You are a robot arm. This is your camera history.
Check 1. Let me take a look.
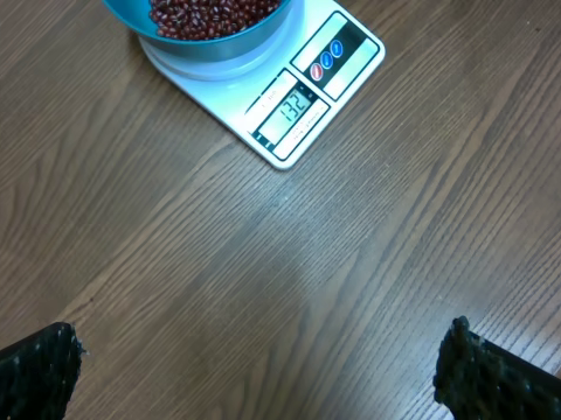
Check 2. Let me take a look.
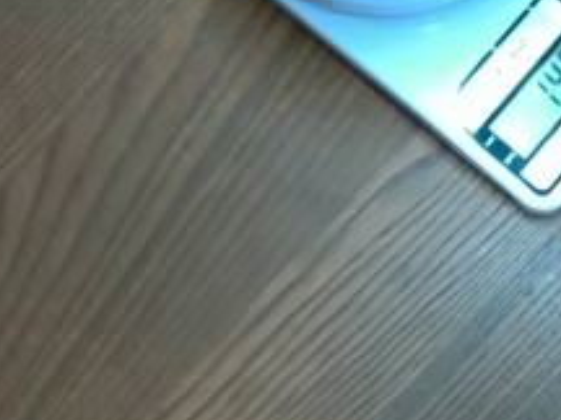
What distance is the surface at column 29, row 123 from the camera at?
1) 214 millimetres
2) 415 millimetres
2
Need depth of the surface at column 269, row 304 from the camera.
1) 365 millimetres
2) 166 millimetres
1
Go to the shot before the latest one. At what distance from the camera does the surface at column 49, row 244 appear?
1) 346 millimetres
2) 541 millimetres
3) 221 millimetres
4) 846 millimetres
1
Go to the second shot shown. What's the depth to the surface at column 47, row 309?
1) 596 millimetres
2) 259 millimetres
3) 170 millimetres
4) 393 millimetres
4
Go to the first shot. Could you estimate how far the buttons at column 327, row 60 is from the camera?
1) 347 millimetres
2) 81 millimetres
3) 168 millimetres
1
